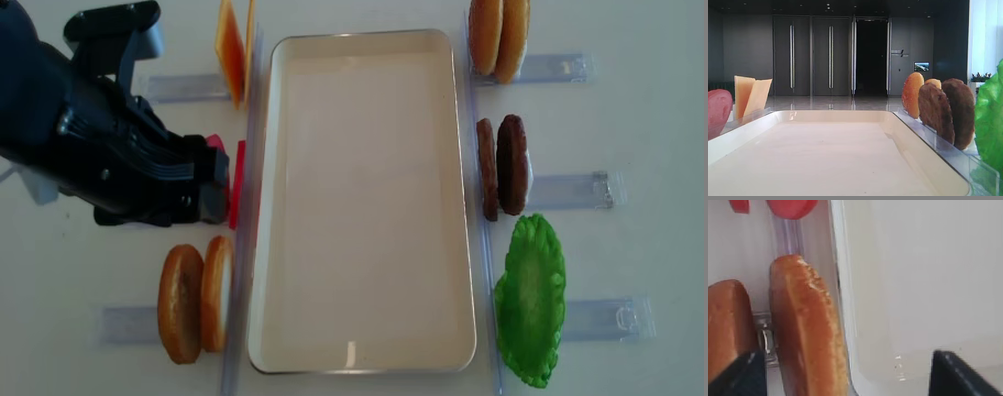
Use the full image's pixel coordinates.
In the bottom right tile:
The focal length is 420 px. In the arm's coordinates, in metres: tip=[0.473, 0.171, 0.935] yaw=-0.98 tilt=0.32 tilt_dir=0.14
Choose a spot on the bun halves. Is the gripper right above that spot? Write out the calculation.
Bun halves: pixel (808, 345)
Where the gripper would land: (826, 324)
Gap right in the picture ≈ -0.008 m
Gap up in the picture ≈ -0.008 m
Picture right, in the arm's axes = (cos(yaw), sin(yaw)) = (cos(-0.98), sin(-0.98)) = (0.557, -0.830)
Picture up, in the arm's axes = (-sin(yaw), cos(yaw)) = (0.830, 0.557)
Move = gap right × picture right + gap up × picture up = -0.008 × (0.557, -0.830) + (-0.008) × (0.830, 0.557) = (-0.011, 0.002) m
Goal = tip + move = (0.473, 0.171) + (-0.011, 0.002) = (0.462, 0.173) m
Length of the move = √((-0.011)² + 0.002²) = 0.011 m
Lined up (within 0.02 m)? 0.011 < 0.02, so yes
